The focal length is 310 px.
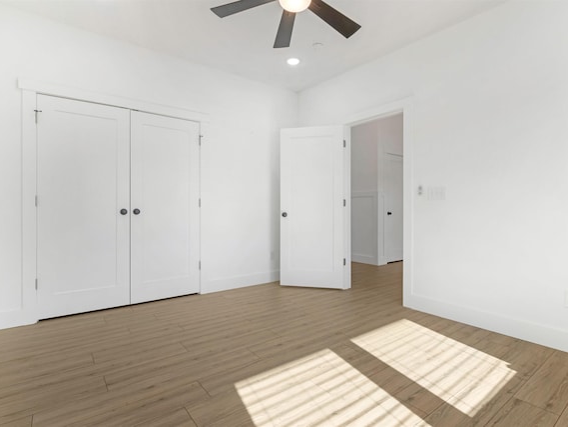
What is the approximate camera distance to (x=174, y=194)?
3443mm

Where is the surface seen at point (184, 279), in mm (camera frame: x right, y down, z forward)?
(-1141, 752, 3534)

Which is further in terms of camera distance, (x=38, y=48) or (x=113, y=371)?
(x=38, y=48)

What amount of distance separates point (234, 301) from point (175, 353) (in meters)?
1.25

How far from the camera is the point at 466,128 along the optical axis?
2.72m

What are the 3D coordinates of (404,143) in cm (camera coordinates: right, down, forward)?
(125, -73, 323)

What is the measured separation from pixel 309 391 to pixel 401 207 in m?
5.09

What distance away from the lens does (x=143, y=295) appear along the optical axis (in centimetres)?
326

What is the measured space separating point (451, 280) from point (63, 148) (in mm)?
3730

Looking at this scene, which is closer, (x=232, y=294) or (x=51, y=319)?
(x=51, y=319)

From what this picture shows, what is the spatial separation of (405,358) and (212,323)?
1.57m

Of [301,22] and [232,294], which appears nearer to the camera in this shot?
[301,22]

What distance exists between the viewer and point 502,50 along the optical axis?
8.24 ft

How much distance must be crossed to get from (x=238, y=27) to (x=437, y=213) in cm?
254

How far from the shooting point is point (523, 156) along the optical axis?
7.87 ft

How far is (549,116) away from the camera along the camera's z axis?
2270mm

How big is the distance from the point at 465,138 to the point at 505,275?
119 centimetres

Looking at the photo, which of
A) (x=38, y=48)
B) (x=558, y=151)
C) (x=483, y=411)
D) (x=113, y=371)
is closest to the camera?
(x=483, y=411)

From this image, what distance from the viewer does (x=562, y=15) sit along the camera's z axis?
87.2 inches

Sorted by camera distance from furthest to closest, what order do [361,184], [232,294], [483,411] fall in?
[361,184], [232,294], [483,411]

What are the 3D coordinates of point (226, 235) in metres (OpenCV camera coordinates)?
(-0.72, 0.27, 3.86)

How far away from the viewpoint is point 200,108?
143 inches

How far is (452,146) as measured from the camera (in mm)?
2819
